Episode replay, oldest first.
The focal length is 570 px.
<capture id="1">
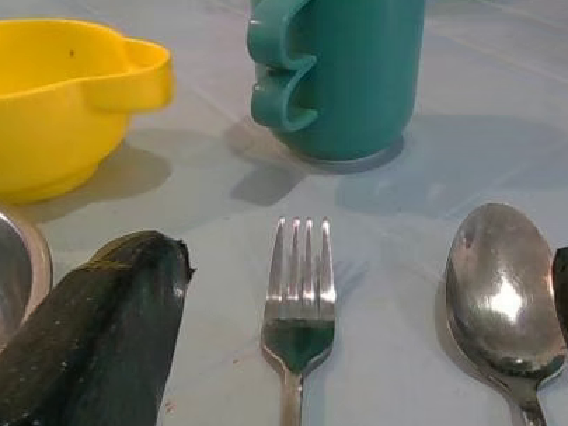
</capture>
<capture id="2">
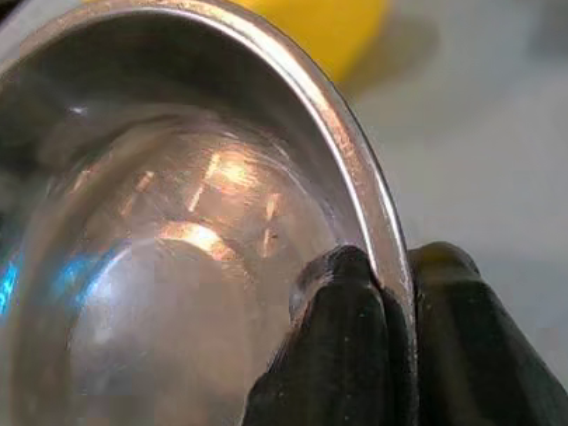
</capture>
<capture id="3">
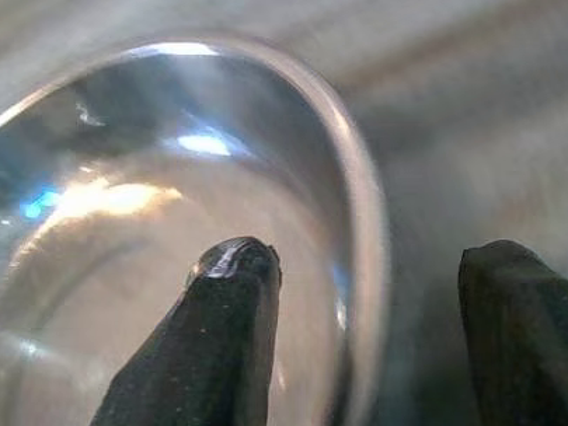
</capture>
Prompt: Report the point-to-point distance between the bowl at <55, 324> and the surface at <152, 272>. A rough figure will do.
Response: 0.04 m

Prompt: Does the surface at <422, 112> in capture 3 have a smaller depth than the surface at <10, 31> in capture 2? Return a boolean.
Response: True

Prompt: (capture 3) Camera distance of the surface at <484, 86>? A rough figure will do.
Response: 0.12 m

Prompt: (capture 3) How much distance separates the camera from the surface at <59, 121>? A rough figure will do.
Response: 0.19 m

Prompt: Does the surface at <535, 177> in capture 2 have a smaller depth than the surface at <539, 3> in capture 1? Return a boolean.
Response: True

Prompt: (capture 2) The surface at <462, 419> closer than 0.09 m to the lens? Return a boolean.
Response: True

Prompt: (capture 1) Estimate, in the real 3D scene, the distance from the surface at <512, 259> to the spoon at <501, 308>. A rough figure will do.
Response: 0.02 m

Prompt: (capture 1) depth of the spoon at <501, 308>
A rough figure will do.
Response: 0.16 m

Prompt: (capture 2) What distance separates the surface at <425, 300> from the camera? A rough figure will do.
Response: 0.07 m

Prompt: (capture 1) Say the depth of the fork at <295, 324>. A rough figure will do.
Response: 0.18 m

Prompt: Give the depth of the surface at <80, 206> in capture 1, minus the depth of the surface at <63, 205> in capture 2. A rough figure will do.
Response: 0.08 m

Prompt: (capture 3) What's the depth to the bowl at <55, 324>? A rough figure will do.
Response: 0.18 m

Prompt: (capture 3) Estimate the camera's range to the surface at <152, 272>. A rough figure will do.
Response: 0.17 m

